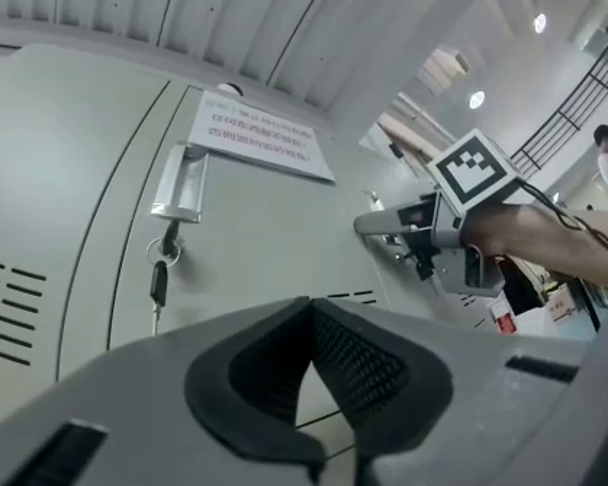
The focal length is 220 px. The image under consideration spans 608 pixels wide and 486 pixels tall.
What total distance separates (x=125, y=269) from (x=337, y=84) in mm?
1628

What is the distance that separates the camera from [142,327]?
5.10 inches

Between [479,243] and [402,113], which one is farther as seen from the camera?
[402,113]

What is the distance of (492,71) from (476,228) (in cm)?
562.4

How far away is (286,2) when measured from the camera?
0.74 metres

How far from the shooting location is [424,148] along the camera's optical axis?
14.521 ft

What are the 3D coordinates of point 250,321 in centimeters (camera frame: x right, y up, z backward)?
(-2.2, -3.2, -9.0)

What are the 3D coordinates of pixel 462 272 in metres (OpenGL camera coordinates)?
(0.163, -0.037, -0.203)

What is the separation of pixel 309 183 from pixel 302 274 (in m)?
0.14

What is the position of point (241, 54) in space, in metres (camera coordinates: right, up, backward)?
(-0.388, 1.099, -0.975)

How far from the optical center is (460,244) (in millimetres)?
191

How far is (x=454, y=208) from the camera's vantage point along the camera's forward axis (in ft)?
0.60

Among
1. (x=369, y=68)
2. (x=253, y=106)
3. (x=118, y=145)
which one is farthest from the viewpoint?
(x=369, y=68)

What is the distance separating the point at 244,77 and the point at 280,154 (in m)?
1.25

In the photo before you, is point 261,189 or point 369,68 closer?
point 261,189

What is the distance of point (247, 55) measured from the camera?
0.99 meters

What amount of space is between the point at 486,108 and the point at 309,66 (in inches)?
202.22

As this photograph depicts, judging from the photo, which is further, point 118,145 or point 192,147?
point 192,147

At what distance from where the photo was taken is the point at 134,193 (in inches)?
6.43

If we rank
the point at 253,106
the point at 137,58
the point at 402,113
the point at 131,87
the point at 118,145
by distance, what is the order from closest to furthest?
the point at 118,145 < the point at 131,87 < the point at 253,106 < the point at 137,58 < the point at 402,113

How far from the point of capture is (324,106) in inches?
55.57

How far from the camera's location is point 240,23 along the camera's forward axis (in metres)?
0.81

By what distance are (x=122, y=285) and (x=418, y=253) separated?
0.31 m
